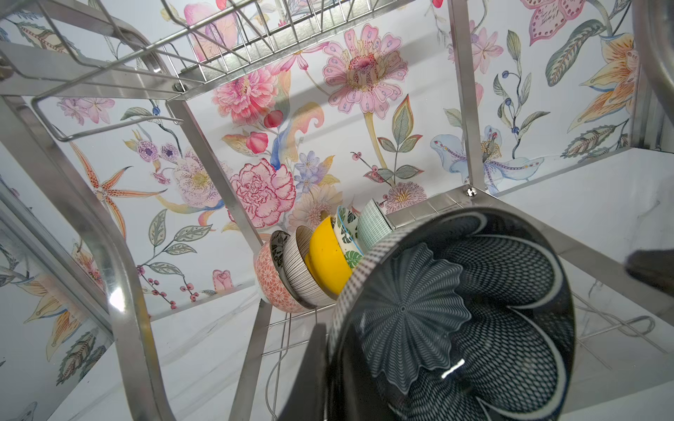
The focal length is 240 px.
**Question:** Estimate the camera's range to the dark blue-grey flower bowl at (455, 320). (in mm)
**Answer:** 123 millimetres from the camera.

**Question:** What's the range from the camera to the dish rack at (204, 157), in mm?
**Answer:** I'd say 331 millimetres.

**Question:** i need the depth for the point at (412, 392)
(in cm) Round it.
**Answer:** Roughly 12 centimetres from the viewpoint.

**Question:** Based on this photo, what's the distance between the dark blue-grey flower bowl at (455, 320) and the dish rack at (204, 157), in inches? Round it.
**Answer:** Looks like 14 inches.

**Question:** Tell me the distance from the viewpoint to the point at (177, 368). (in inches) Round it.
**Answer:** The depth is 15 inches.

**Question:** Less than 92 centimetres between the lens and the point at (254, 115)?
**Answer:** yep

